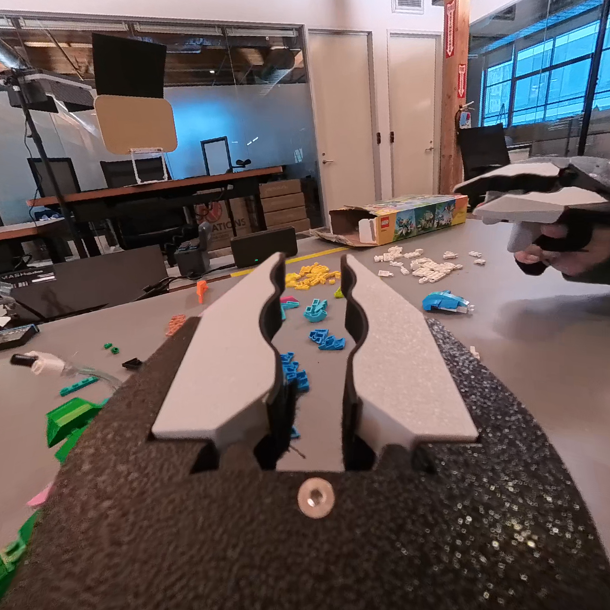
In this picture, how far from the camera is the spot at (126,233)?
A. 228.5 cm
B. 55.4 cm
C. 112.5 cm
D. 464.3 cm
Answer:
A
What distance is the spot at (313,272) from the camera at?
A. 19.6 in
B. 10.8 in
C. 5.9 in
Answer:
A
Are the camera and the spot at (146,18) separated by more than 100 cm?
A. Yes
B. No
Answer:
A
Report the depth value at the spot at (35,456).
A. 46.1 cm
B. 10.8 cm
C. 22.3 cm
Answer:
C
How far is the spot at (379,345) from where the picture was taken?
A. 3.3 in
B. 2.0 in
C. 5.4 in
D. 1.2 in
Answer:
A
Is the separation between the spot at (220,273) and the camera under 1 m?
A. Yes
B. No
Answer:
A
